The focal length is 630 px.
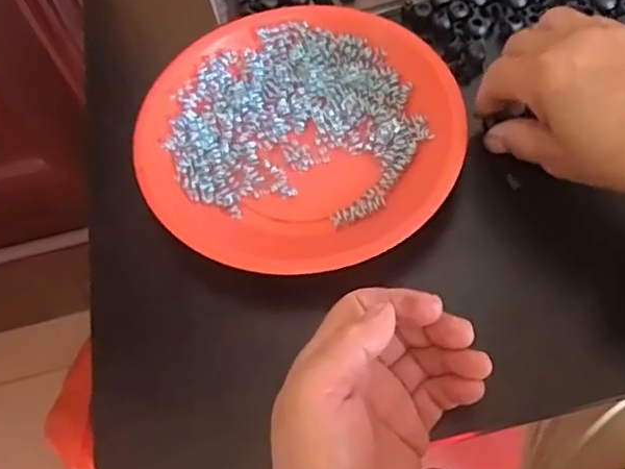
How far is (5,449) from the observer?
135.4 centimetres

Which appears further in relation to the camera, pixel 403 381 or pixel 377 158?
pixel 377 158

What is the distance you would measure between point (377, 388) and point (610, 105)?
17.3 centimetres

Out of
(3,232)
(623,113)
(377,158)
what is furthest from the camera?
(3,232)

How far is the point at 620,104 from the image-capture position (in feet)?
0.952

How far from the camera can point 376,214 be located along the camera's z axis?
372 millimetres

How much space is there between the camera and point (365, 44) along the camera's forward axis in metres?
0.416

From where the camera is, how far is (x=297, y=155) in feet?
1.299

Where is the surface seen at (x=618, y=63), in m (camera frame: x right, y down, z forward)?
(0.148, -0.083, 0.300)

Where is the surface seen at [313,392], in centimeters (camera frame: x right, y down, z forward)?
(0.0, 6.2, 24.9)

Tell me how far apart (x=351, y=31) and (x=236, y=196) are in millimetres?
137

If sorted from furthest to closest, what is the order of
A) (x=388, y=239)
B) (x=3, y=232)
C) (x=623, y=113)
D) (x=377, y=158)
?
(x=3, y=232)
(x=377, y=158)
(x=388, y=239)
(x=623, y=113)

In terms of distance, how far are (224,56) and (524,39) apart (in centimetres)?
19.1

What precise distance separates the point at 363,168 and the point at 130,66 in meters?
0.248

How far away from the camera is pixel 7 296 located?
1.324 meters

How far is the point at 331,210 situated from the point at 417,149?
0.064m

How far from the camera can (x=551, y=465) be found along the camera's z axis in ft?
1.781

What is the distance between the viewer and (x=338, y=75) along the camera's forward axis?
0.415 meters

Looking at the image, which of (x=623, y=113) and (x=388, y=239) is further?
(x=388, y=239)

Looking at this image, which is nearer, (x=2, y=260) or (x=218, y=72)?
(x=218, y=72)

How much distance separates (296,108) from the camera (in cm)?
41.0

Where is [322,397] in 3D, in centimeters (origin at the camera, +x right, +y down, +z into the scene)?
(0.4, 6.4, 24.9)
